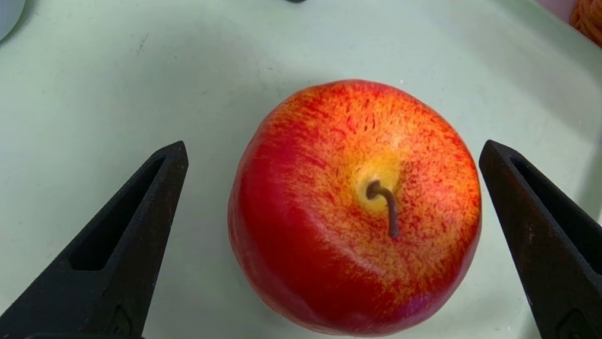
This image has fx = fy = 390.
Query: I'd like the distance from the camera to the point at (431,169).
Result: About 10.5 cm
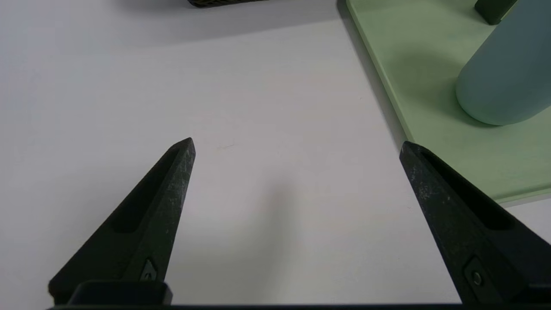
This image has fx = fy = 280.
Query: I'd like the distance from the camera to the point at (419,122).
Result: About 24.3 cm
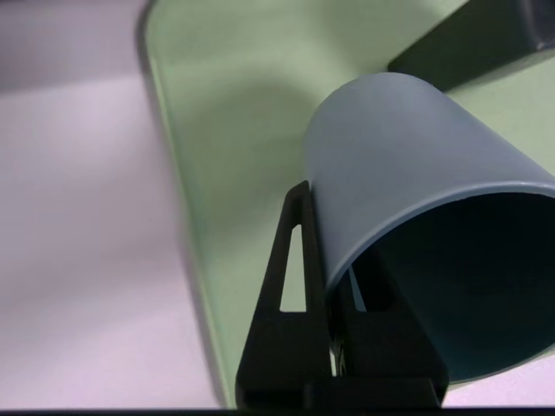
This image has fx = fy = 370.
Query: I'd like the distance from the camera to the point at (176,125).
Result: About 21.3 cm
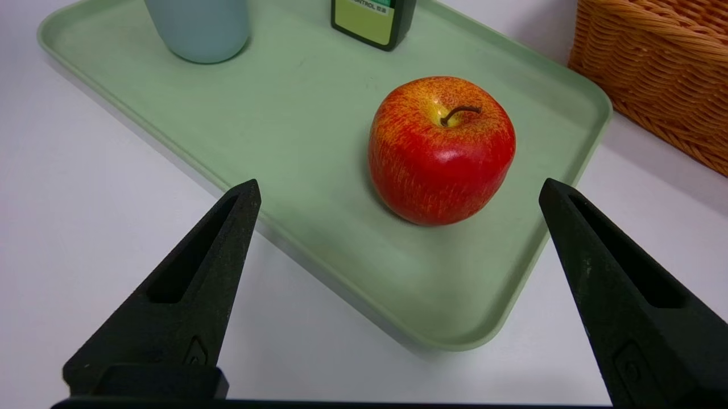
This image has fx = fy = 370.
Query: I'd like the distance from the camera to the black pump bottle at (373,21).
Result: About 29.3 cm
